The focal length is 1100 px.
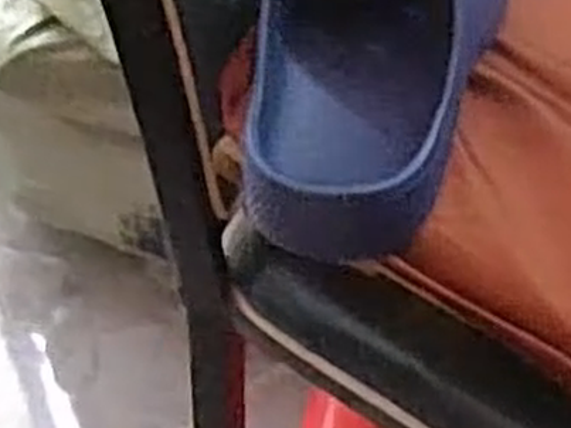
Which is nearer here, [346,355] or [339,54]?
[339,54]

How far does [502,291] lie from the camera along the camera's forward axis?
47.3 centimetres

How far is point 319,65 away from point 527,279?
15.4 cm

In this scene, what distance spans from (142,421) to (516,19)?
710 millimetres

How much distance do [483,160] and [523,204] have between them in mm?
32

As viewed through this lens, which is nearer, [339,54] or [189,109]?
[339,54]

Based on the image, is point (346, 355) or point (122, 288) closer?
point (346, 355)

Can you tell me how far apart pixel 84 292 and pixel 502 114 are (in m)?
0.844

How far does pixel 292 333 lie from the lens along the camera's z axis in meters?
0.701

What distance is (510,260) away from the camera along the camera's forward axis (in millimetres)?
481

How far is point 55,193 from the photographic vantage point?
1207 millimetres

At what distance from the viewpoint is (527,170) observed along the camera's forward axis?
51.6 centimetres

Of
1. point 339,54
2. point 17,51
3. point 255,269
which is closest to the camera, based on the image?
point 339,54

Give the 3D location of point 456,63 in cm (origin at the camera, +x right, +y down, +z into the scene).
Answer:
(7.9, -7.0, 50.0)

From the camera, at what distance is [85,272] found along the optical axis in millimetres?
1318

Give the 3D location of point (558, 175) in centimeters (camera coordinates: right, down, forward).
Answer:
(13.0, -1.8, 51.5)

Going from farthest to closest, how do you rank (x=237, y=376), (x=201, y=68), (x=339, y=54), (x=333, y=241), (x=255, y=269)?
(x=237, y=376), (x=255, y=269), (x=201, y=68), (x=339, y=54), (x=333, y=241)

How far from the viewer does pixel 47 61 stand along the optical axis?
106.6 centimetres

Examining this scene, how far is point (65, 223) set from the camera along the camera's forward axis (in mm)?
1220

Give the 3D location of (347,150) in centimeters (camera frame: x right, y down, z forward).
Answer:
(2.9, -2.9, 50.7)

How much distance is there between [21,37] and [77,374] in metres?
0.356

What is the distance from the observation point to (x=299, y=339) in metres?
0.698

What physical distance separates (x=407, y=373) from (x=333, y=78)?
0.666 ft
